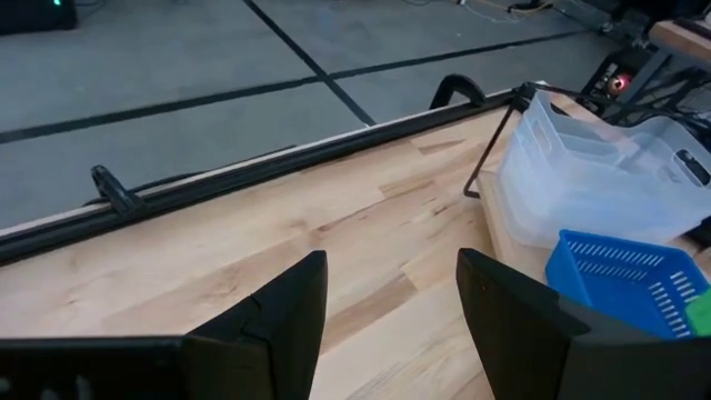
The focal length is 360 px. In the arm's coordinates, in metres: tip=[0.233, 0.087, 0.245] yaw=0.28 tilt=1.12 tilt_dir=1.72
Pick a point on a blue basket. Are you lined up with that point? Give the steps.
Blue basket: pixel (622, 271)
Spot straight below the gripper: below the picture
Offset right in the picture ≈ 0.324 m
Offset up in the picture ≈ 0.147 m
Picture right, in the arm's axes = (cos(yaw), sin(yaw)) = (cos(0.28), sin(0.28)) = (0.961, 0.276)
Picture up, in the arm's axes = (-sin(yaw), cos(yaw)) = (-0.276, 0.961)
Move = offset right · picture right + offset up · picture up = 0.324 · (0.961, 0.276) + 0.147 · (-0.276, 0.961) = (0.271, 0.231) m
Target = tip + move = (0.233, 0.087) + (0.271, 0.231) = (0.504, 0.318) m
Length of the move = √(0.271² + 0.231²) = 0.356 m
Lined up (within 0.02 m)? 0.356 ≥ 0.02, so no
